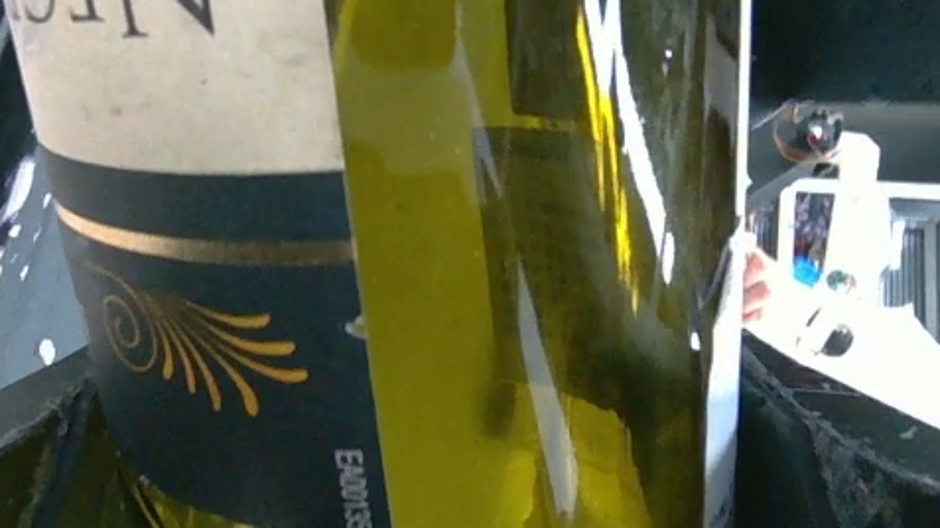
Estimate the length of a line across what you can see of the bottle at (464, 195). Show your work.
Physical span ~ 5.8 cm
Endpoints: (56, 195), (739, 195)
Span in the image = 739 - 56 = 683 px
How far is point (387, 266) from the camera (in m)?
0.064
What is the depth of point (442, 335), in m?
0.066
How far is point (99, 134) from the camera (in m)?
0.065
